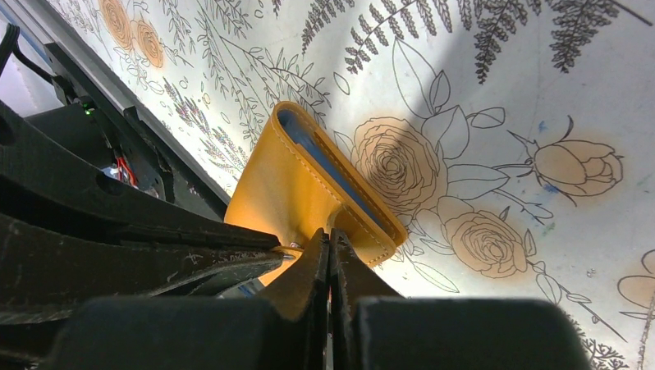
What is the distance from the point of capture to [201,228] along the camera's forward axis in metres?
0.130

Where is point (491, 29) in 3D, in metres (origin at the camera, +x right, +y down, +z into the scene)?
(0.041, -0.039, 0.088)

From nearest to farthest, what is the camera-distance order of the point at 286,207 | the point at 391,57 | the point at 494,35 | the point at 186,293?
the point at 494,35 < the point at 391,57 < the point at 186,293 < the point at 286,207

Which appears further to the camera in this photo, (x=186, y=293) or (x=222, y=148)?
(x=222, y=148)

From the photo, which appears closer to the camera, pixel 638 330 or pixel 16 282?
pixel 16 282

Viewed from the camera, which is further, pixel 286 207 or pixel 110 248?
pixel 286 207

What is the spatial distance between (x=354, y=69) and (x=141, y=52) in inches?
6.81

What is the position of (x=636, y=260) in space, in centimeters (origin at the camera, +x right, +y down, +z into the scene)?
(8.0, 2.0, 8.9)

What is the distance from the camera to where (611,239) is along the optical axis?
0.091 meters

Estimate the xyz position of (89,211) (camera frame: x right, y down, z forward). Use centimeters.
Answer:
(-6.4, 0.7, 9.6)

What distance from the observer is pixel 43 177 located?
86 millimetres

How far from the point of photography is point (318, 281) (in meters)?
0.091

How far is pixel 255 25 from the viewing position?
146mm

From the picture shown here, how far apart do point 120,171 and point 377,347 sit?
38.0cm

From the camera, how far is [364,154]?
13.8 cm

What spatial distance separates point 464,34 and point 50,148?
0.112 m

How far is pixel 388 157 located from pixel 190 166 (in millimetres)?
181

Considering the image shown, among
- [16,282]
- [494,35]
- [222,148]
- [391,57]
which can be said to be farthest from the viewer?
[222,148]

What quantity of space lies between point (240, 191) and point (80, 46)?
243 mm

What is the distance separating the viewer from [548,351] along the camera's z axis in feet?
0.098

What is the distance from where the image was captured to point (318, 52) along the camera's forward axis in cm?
12.9

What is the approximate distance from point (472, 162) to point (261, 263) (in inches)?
3.63

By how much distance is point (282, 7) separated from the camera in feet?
0.431
